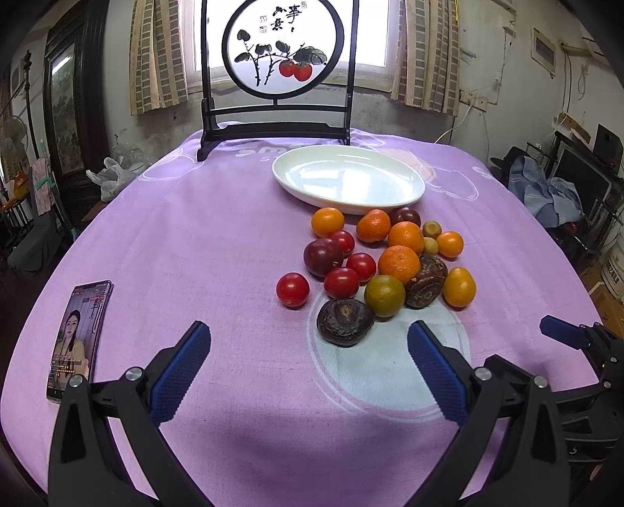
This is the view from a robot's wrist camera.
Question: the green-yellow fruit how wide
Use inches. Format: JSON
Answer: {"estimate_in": 1.4}

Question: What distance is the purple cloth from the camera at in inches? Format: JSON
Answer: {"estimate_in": 11.3}

